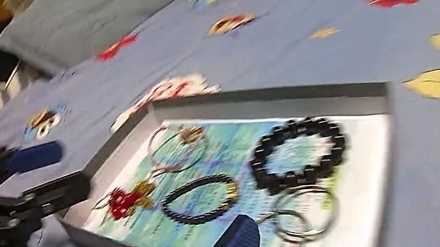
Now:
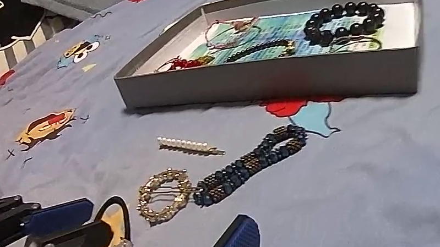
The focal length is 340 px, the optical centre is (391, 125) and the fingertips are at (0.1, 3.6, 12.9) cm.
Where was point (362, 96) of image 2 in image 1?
out of view
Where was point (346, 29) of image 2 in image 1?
[297, 173]
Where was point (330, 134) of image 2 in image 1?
out of view
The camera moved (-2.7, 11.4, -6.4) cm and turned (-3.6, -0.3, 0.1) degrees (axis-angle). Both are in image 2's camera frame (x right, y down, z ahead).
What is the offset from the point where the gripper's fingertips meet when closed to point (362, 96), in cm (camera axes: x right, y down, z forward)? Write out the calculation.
Match in image 1: out of view, so can't triangulate
Depth ≈ 23.8 cm
Right of the camera = (x − centre x) × depth ÷ focal length = (362 − 391) × 23.8 ÷ 340 = -2.0 cm
Down from the camera = (y − centre y) × depth ÷ focal length = (96 − 125) × 23.8 ÷ 340 = -2.0 cm
Offset = (right, down, depth) − fingertips = (-2.0, -2.0, 23.8) − (0.1, 3.6, 12.9) = (-2.1, -5.6, 10.9) cm
Is that point where the fingertips would close? no
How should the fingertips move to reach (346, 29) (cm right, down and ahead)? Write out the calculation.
Match in image 1: (297, 173)
Lens distortion: small
Without the rotation = (297, 173) rotated by (3.6, 0.3, -0.1) degrees = (300, 151)
Parallax in y = 151 − 29 = 122 px
Pixels from centre = 151 − 125 = 26 px
Depth = (focal length × move down − pixels from centre × move ahead) ÷ parallax = (340 × 11.4 − 26 × (-6.4)) ÷ 122 = (3876 − (-166.4)) ÷ 122 = 4042.4 ÷ 122 = 33.1 cm
Right of the camera ≈ -4.5 cm
Down from the camera ≈ -9.7 cm
Offset = (right, down, depth) − fingertips = (-4.5, -9.7, 33.1) − (0.1, 3.6, 12.9) = (-4.6, -13.3, 20.2) cm
Is that point where the fingertips would close? no
